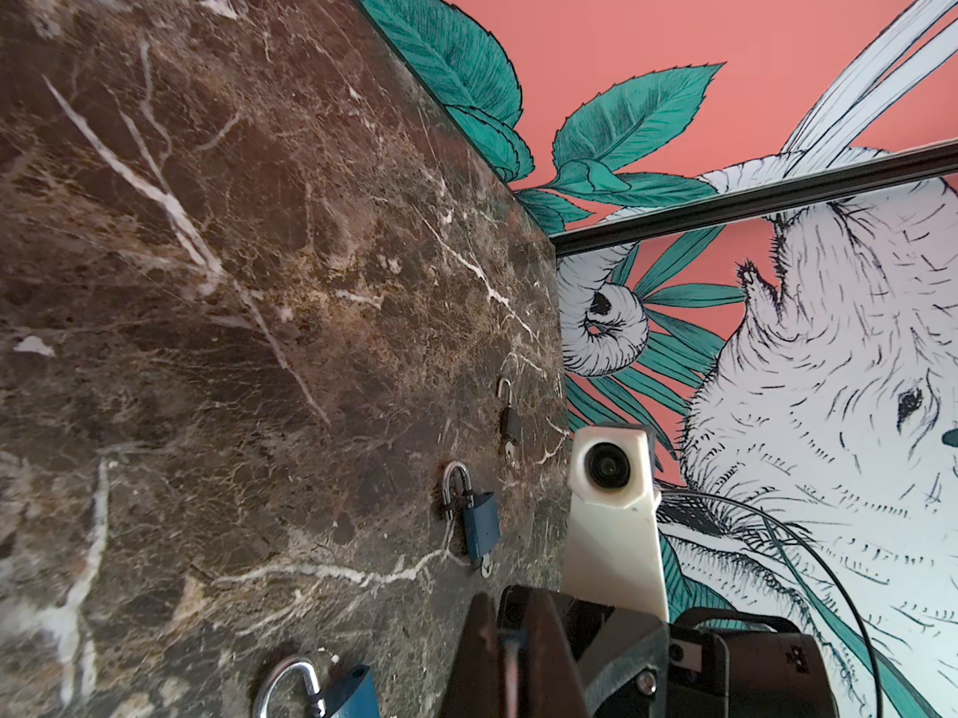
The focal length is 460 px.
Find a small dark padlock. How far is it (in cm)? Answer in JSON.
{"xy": [480, 511], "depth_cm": 38.7}
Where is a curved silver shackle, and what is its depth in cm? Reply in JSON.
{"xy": [296, 663], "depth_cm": 21.6}
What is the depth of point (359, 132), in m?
0.314
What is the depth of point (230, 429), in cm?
20.3
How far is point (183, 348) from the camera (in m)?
0.189
